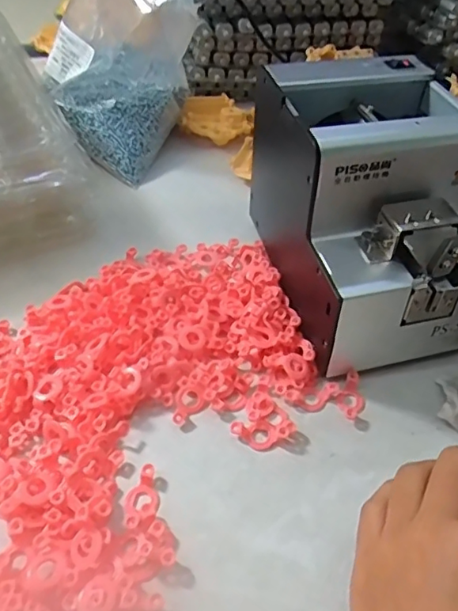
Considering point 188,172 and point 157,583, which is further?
point 188,172

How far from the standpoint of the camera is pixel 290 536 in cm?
29.0

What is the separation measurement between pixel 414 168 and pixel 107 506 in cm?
25.5

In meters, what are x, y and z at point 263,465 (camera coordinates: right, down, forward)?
(0.020, 0.091, 0.321)

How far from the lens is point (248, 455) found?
0.33 m

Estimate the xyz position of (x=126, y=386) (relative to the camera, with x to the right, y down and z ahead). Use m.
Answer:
(-0.062, 0.049, 0.342)

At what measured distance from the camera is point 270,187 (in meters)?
0.43

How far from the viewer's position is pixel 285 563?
0.920ft

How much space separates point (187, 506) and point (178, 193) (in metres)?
0.30

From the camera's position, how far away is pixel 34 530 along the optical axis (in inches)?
11.59

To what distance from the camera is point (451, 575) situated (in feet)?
0.65

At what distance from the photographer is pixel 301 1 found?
57.5 cm

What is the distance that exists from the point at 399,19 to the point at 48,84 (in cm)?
42.3

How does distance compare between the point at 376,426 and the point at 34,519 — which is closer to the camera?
the point at 34,519

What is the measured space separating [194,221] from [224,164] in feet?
0.26

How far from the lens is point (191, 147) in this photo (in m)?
0.57

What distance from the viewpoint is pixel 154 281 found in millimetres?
409

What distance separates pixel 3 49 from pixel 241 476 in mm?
423

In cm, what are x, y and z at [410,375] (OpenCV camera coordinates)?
(12.3, 4.7, 36.3)

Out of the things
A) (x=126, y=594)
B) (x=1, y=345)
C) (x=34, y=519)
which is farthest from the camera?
(x=1, y=345)

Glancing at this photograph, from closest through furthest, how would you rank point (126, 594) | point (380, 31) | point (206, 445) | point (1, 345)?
point (126, 594)
point (206, 445)
point (1, 345)
point (380, 31)

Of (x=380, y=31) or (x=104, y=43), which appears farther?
(x=380, y=31)

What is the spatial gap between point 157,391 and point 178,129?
33.6cm
